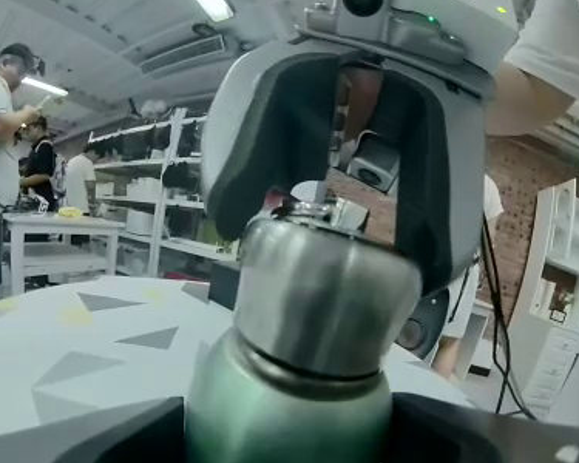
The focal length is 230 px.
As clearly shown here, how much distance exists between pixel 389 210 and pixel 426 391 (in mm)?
2220

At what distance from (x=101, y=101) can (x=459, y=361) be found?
650.1 centimetres

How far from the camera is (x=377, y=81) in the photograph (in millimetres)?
108

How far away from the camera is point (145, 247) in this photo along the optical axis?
2418 millimetres

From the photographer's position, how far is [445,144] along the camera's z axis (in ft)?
0.32

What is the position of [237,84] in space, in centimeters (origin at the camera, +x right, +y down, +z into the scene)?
(-2.4, -7.1, 10.5)

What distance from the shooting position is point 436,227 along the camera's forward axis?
8.8cm

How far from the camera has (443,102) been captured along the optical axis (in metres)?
0.10

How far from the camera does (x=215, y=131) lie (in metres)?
0.10

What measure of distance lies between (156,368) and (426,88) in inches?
10.94

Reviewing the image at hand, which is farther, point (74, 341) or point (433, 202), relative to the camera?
point (74, 341)

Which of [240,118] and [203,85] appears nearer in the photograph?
[240,118]

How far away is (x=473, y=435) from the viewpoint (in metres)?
0.07

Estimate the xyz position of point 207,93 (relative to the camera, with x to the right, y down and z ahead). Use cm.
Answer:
(-106.0, -188.9, 292.6)

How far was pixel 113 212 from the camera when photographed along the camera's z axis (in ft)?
8.30

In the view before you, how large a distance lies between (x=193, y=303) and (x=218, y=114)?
1.055 ft

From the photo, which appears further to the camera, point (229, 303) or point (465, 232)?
point (229, 303)
